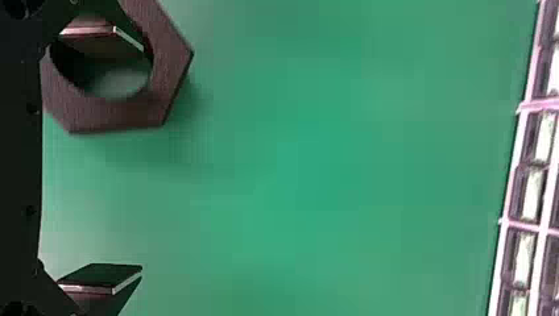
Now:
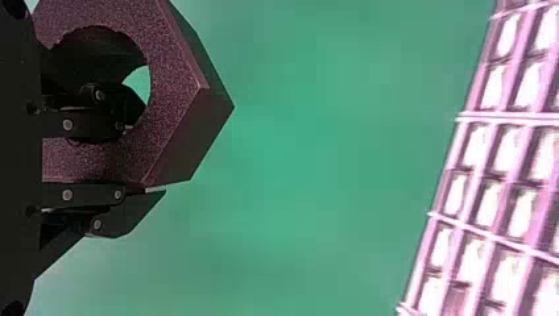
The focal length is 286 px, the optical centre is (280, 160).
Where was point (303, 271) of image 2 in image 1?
[369, 298]
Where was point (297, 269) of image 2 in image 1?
[361, 296]
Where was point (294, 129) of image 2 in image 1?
[346, 132]
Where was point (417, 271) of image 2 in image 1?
[495, 290]
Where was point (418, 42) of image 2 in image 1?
[465, 31]
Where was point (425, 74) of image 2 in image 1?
[476, 64]
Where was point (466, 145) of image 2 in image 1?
[532, 139]
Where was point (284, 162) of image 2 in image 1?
[338, 170]
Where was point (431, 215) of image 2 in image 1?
[503, 222]
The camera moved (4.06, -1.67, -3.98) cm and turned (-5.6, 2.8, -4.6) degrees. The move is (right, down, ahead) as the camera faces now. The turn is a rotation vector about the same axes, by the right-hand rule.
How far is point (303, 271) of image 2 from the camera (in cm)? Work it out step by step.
Same point in image 1: (369, 298)
Lens distortion: small
With the camera's turn undone = (369, 298) rotated by (5.6, -2.8, 4.6) degrees = (341, 269)
Disparity in x = 341 - 303 = 38 px
Pixels from centre = 341 - 280 = 61 px
Depth = (focal length * move right - pixels from centre * move ahead) / disparity = (286 * 4.06 - 61 * (-3.98)) / 38 = (1161.16 - (-242.78)) / 38 = 1403.94 / 38 = 36.9 cm
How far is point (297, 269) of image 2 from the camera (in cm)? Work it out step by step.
Same point in image 1: (361, 296)
Lens distortion: small
With the camera's turn undone = (361, 296) rotated by (5.6, -2.8, 4.6) degrees = (334, 267)
Disparity in x = 334 - 297 = 37 px
Pixels from centre = 334 - 280 = 54 px
Depth = (focal length * move right - pixels from centre * move ahead) / disparity = (286 * 4.06 - 54 * (-3.98)) / 37 = (1161.16 - (-214.92)) / 37 = 1376.08 / 37 = 37.2 cm
